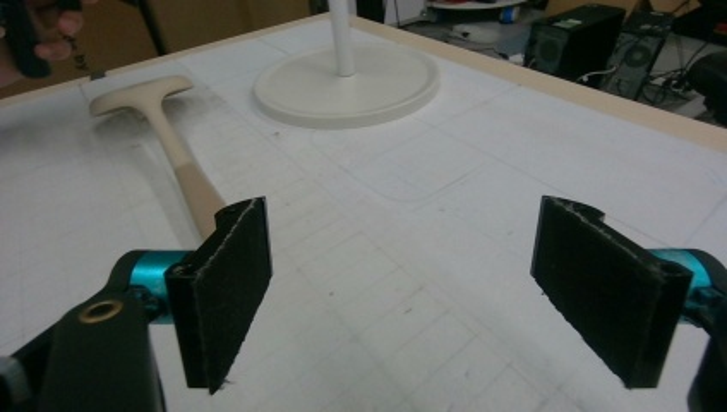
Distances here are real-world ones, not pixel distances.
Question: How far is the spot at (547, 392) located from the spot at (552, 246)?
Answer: 10.6 cm

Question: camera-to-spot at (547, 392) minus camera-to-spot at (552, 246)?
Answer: 6.9 cm

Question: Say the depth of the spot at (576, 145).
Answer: 30.8 cm

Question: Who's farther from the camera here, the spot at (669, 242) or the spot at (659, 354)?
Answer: the spot at (669, 242)

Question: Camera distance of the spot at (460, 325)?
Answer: 19.3 cm

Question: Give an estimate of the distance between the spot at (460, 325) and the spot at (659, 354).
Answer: 13.1 cm

